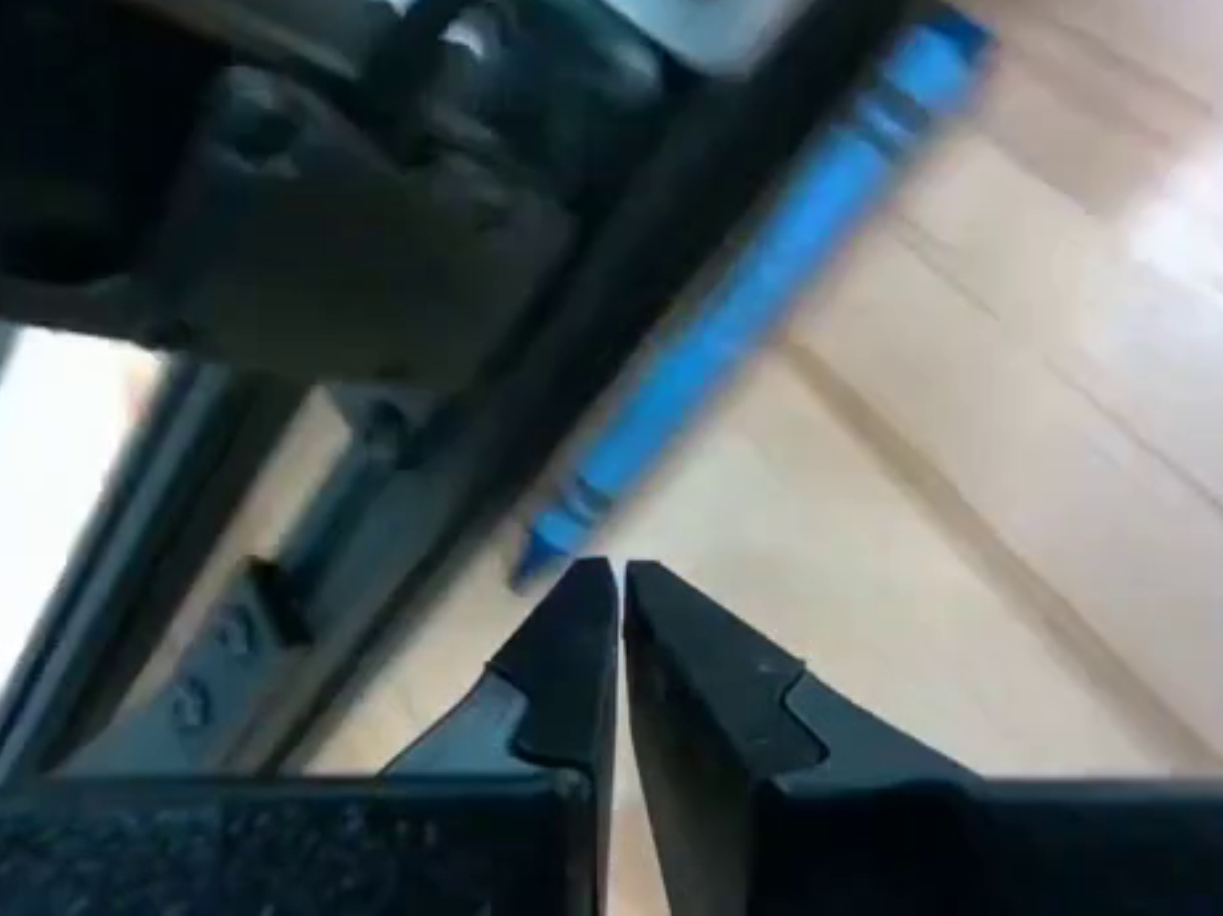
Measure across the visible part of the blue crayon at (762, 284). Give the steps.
Actual size ≈ 9.2 cm
Edges: (527, 583), (973, 18)
Apparent size = √((973 − 527)² + (583 − 18)²) = 720 px
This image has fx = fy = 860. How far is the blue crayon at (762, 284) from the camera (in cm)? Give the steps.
Distance = focal length × actual size ÷ apparent size = 860 × 9.2 ÷ 720 = 11.0 cm
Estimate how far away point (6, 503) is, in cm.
28.2
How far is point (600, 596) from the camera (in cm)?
9.2
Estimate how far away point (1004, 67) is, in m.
0.095
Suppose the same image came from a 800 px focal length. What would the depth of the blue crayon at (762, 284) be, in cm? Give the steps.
Distance = focal length × actual size ÷ apparent size = 800 × 9.2 ÷ 720 = 10.2 cm
